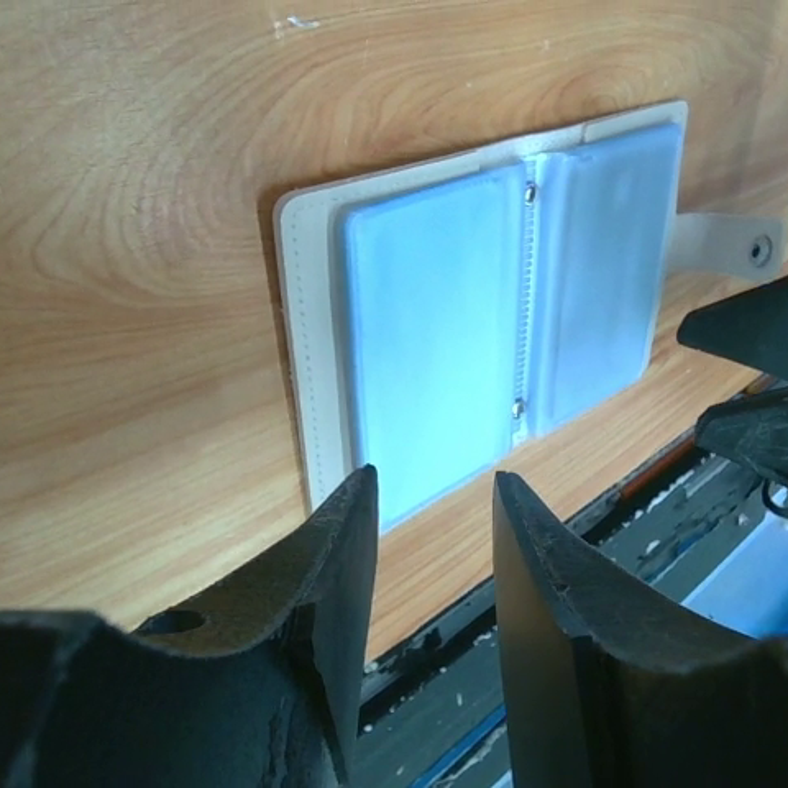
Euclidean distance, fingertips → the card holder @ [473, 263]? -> around 2.8 in
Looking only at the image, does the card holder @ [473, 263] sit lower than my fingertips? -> no
